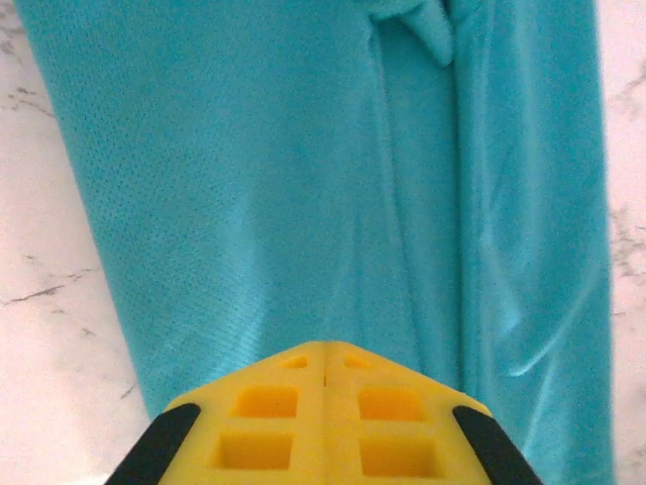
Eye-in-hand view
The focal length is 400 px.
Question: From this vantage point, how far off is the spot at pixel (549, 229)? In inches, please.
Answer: 7.1

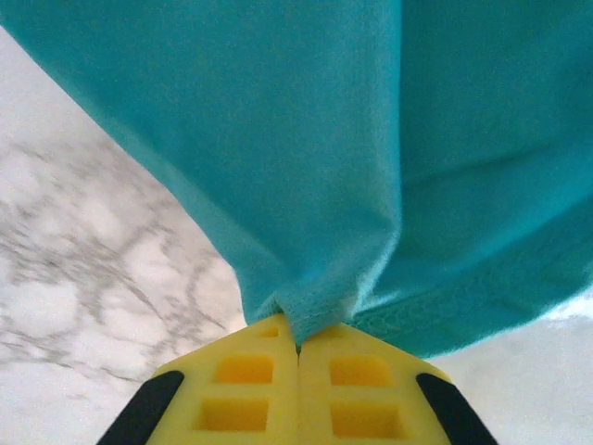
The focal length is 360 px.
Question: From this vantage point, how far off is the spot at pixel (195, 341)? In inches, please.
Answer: 4.8

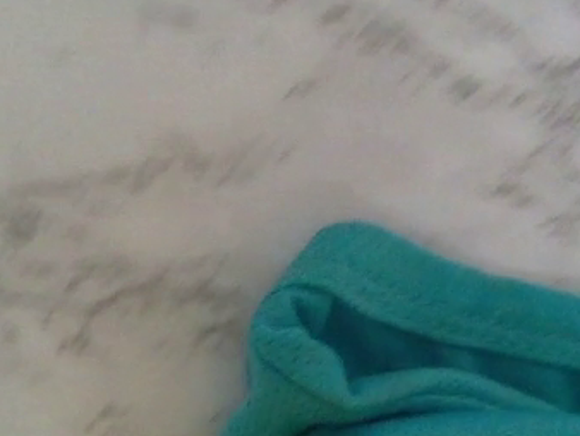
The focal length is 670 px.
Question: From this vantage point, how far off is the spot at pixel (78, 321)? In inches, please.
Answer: 3.8

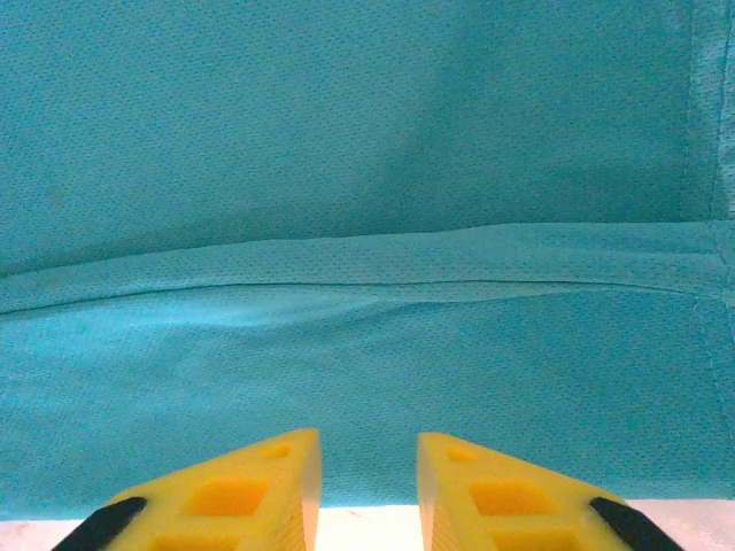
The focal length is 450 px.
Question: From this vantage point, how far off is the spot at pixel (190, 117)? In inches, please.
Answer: 5.4

